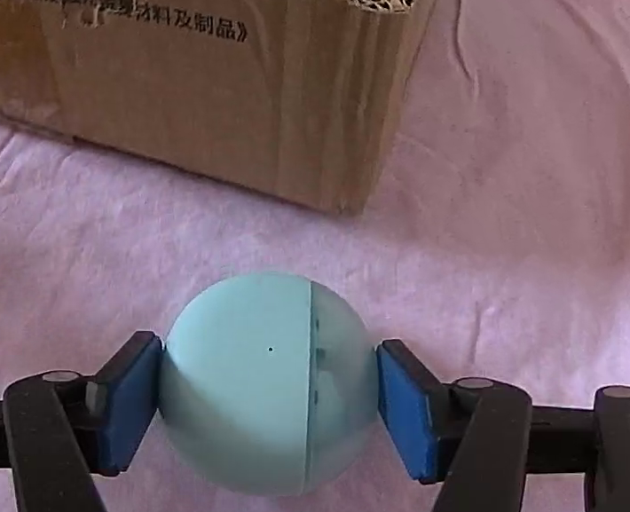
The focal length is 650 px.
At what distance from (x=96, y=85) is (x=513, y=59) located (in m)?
0.168

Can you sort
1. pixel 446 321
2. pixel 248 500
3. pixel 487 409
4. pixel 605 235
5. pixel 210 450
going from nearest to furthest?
pixel 487 409
pixel 210 450
pixel 248 500
pixel 446 321
pixel 605 235

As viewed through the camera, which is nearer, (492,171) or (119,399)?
(119,399)

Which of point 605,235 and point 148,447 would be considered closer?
point 148,447

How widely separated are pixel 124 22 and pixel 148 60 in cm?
1.2

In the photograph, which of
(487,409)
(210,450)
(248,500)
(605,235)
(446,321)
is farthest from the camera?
(605,235)

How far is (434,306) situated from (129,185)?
99 mm

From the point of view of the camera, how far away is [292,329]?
128 mm

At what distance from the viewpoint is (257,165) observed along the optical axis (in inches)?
7.19

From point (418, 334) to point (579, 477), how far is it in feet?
0.196

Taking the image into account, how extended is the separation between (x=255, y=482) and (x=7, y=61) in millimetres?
142

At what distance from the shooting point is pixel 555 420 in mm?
92

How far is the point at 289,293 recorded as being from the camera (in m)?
0.133

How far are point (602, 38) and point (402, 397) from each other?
0.749ft

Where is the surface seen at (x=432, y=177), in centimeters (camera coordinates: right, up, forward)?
(3.9, 2.5, 21.4)

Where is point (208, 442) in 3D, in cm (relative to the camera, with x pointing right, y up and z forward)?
(-2.0, -3.5, 12.1)

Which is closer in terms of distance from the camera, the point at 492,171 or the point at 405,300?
the point at 405,300

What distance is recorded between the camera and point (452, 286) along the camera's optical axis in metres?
0.190

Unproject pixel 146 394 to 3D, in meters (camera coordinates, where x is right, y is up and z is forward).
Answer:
(-0.031, -0.027, 0.121)

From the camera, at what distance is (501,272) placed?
0.638 ft

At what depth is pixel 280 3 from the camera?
138 mm

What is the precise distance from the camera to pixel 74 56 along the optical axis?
6.63 inches

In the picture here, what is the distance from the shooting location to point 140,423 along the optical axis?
0.114 meters
